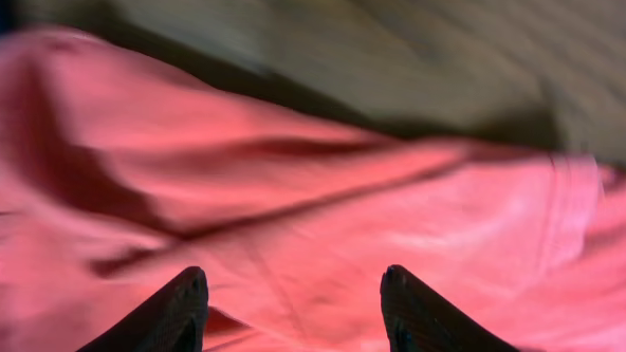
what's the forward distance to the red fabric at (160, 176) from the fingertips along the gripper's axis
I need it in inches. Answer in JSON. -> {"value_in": 3.2}
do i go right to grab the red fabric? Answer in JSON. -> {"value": false}
